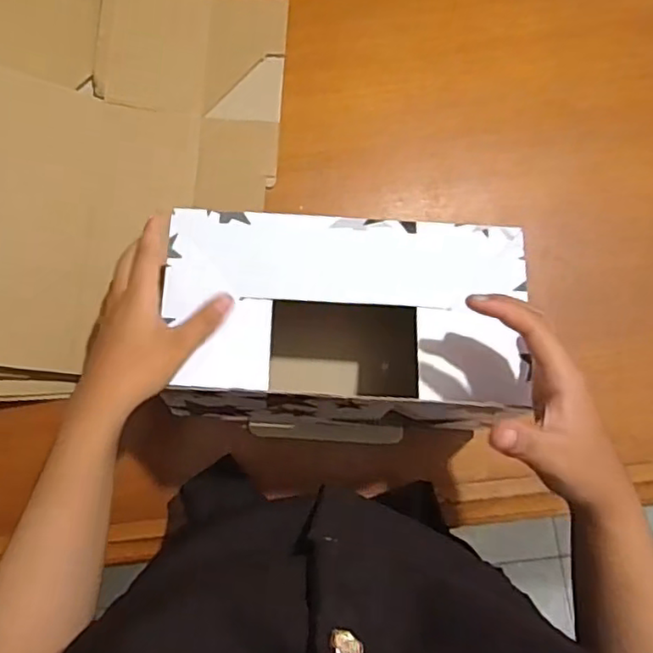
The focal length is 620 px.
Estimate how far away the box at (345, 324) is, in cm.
52.0
